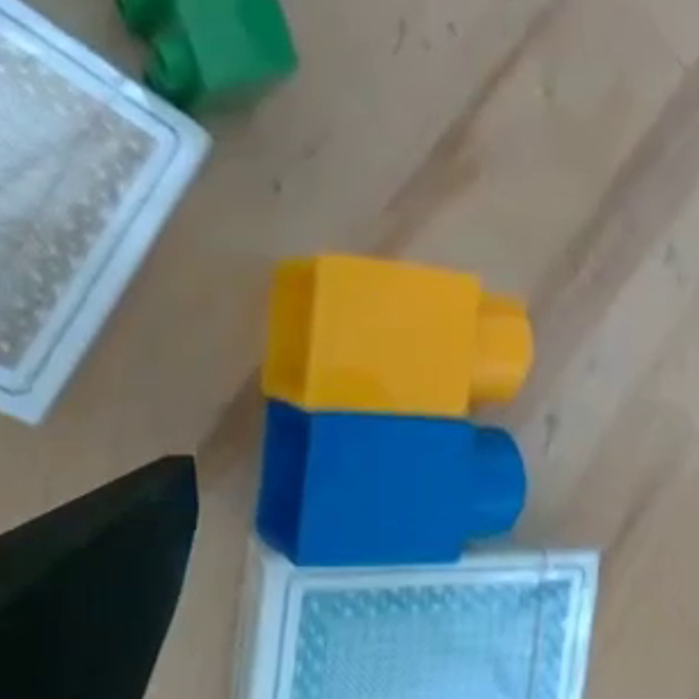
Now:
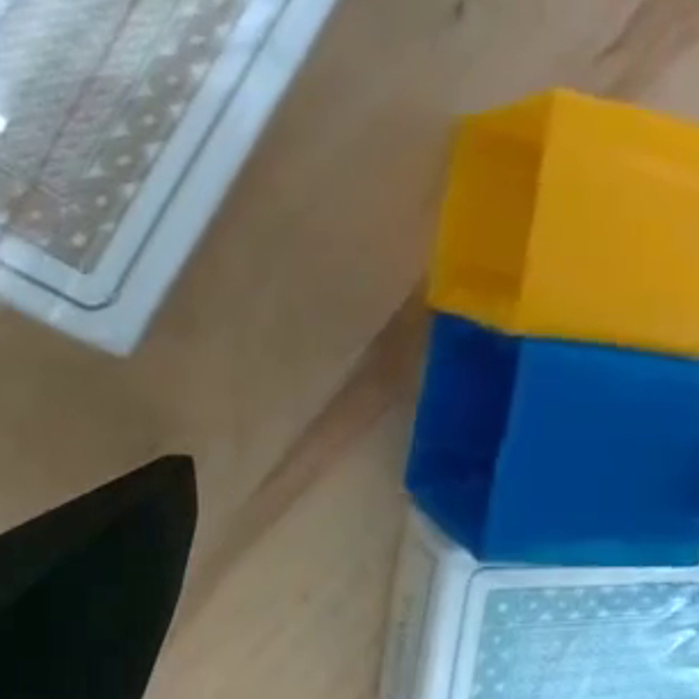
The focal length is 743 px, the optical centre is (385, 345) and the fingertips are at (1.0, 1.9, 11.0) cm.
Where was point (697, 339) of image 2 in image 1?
[439, 406]
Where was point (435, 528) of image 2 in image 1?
[266, 547]
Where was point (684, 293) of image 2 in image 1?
[426, 376]
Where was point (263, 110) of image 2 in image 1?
[134, 262]
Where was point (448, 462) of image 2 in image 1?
[273, 497]
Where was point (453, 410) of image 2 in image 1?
[277, 459]
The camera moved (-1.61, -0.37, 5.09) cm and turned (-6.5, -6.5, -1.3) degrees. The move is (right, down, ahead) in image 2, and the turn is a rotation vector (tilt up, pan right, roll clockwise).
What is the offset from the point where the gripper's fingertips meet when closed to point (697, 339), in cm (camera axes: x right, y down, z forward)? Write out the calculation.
Same point in image 1: (439, 406)
Lens distortion: small
With the camera's turn undone = (439, 406) rotated by (6.5, 6.5, 1.3) degrees = (524, 324)
Disparity in x = 524 - 697 = -173 px
Pixels from centre = 524 - 385 = 139 px
Depth = (focal length * move right - pixels from centre * move ahead) / disparity = (743 * (-1.61) - 139 * 5.09) / (-173) = (-1196.23 - 707.51) / (-173) = -1903.74 / (-173) = 11.0 cm
Right of the camera = (x - centre x) * depth / focal length = (697 - 385) * 11.0 / 743 = 4.6 cm
Down from the camera = (y - centre y) * depth / focal length = (339 - 345) * 11.0 / 743 = -0.1 cm
Offset = (right, down, depth) - fingertips = (4.6, -0.1, 11.0) - (1.0, 1.9, 11.0) = (3.6, -2.0, 0.0) cm
Between the fingers? no
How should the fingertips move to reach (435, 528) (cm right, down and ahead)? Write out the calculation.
Same point in image 1: (266, 547)
Lens distortion: small
With the camera's turn undone = (266, 547) rotated by (6.5, 6.5, 1.3) degrees = (350, 455)
Disparity in x = 350 - 435 = -85 px
Pixels from centre = 350 - 385 = -35 px
Depth = (focal length * move right - pixels from centre * move ahead) / disparity = (743 * (-1.61) - (-35) * 5.09) / (-85) = (-1196.23 - (-178.15)) / (-85) = -1018.08 / (-85) = 12.0 cm
Right of the camera = (x - centre x) * depth / focal length = (435 - 385) * 12.0 / 743 = 0.8 cm
Down from the camera = (y - centre y) * depth / focal length = (528 - 345) * 12.0 / 743 = 3.0 cm
Offset = (right, down, depth) - fingertips = (0.8, 3.0, 12.0) - (1.0, 1.9, 11.0) = (-0.2, 1.1, 1.0) cm
Between the fingers? maybe
